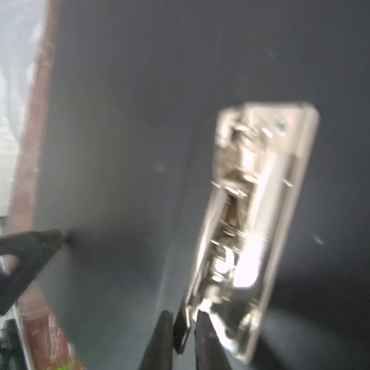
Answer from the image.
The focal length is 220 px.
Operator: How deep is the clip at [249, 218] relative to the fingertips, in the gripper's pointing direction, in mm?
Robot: 17
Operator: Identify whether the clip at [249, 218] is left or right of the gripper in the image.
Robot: right
